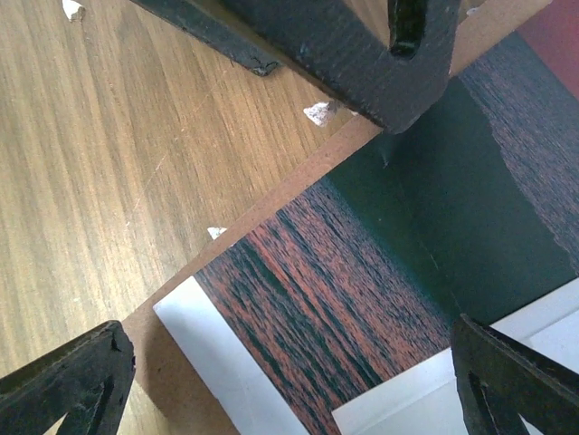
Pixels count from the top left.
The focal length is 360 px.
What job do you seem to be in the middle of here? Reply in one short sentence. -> I seem to be working with flat pieces laid out on a brown board, though the exact job isn't clear.
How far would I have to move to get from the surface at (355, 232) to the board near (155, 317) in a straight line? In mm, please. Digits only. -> 67
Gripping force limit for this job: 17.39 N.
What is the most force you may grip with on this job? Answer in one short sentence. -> The gripping force limit is 17.39 N.
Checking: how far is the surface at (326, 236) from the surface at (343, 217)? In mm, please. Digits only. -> 8
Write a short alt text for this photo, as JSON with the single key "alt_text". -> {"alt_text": "Close-up from a gripper's camera of a brown board with dark wood-grain, dark green and white pieces on it, lying on a wood-grain surface"}
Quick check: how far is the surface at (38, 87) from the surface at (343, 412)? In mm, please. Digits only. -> 149
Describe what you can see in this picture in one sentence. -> Black gripper parts show at the edges of a close view of a brown board bearing dark wood-grain, dark green and white flat pieces, on a wood-grain surface with small pale chips.
